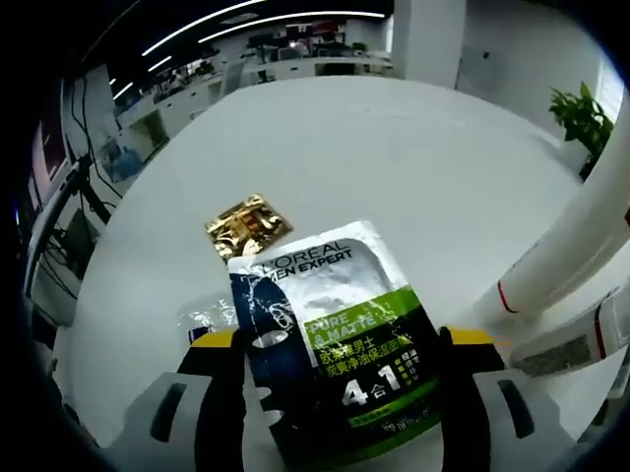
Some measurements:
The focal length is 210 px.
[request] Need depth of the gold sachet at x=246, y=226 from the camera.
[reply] 172 mm
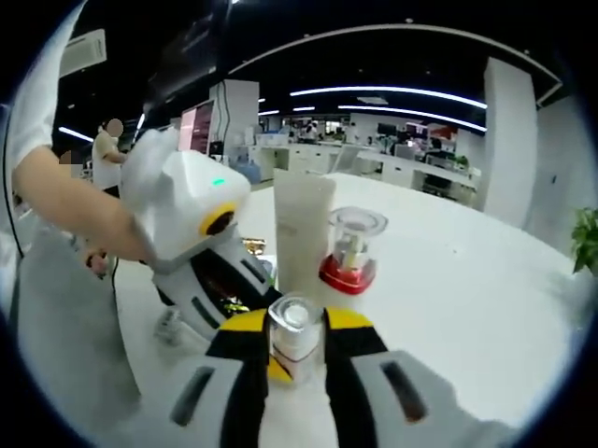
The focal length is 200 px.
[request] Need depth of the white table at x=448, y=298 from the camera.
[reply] 240 mm
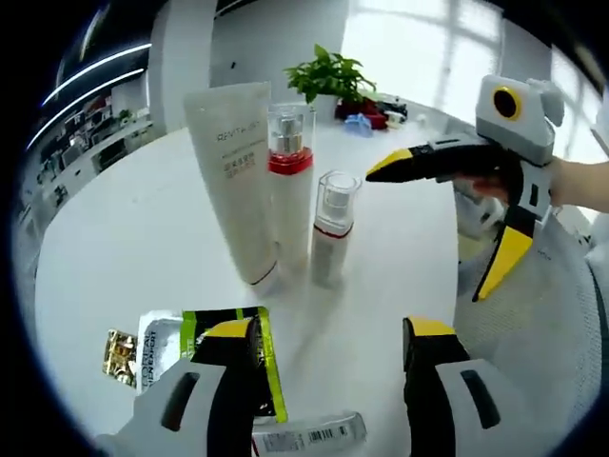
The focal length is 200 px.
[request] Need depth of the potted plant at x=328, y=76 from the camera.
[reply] 640 mm
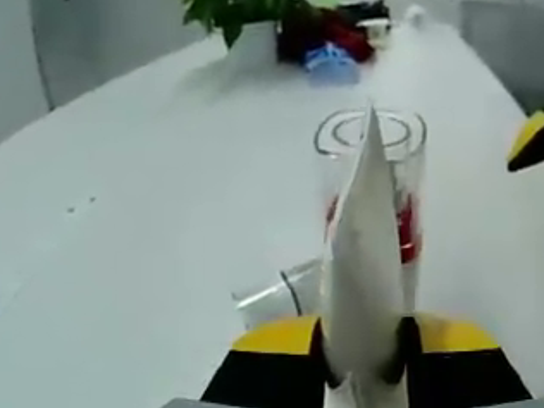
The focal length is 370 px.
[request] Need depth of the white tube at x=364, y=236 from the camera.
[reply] 82 mm
